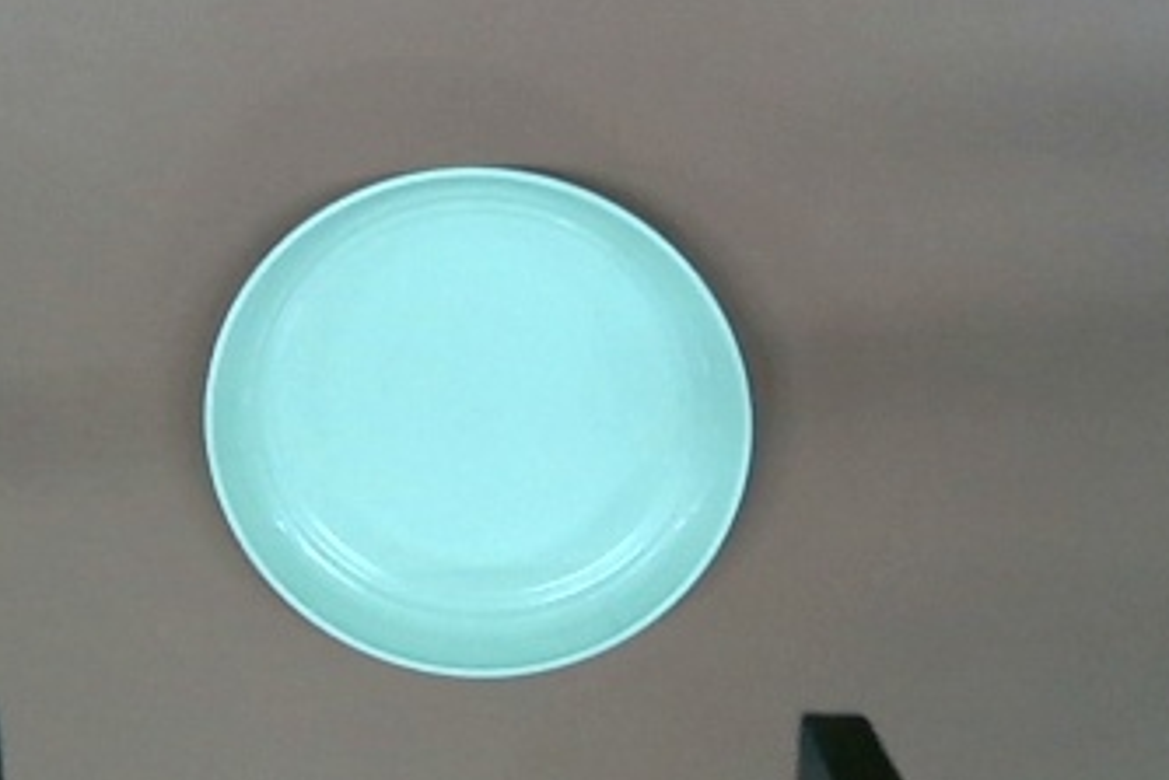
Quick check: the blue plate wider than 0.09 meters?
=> yes
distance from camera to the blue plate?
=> ~0.513 meters
